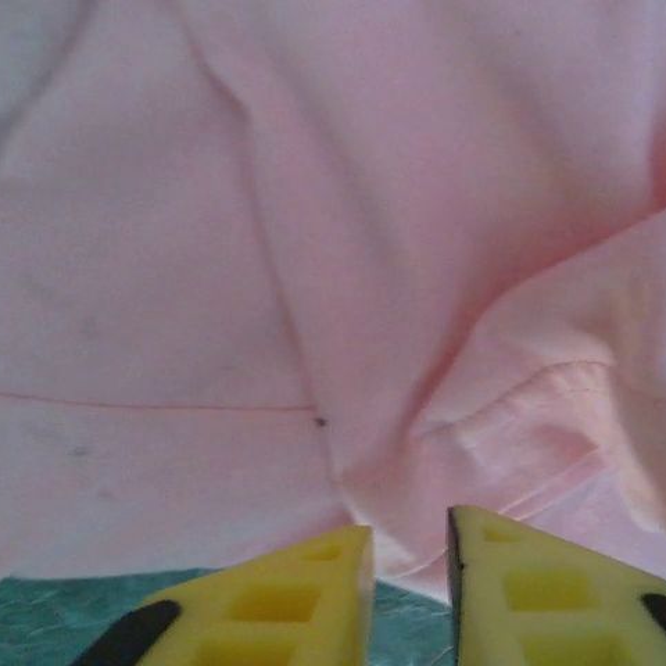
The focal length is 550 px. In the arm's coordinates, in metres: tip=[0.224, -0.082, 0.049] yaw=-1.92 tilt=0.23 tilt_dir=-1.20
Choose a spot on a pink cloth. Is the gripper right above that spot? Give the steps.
Pink cloth: pixel (530, 242)
Going straight down, the gripper lands at: (388, 457)
Gap right in the picture ≈ 0.031 m
Gap up in the picture ≈ 0.045 m
Picture right, in the arm's axes = (cos(yaw), sin(yaw)) = (cos(-1.92), sin(-1.92)) = (-0.342, -0.940)
Picture up, in the arm's axes = (-sin(yaw), cos(yaw)) = (0.940, -0.342)
Move = gap right × picture right + gap up × picture up = 0.031 × (-0.342, -0.940) + 0.045 × (0.940, -0.342) = (0.032, -0.045) m
Target = tip + move = (0.224, -0.082) + (0.032, -0.045) = (0.256, -0.127) m
Distance to move = √(0.032² + (-0.045)²) = 0.055 m
Lined up (within 0.02 m)? 0.055 ≥ 0.02, so no
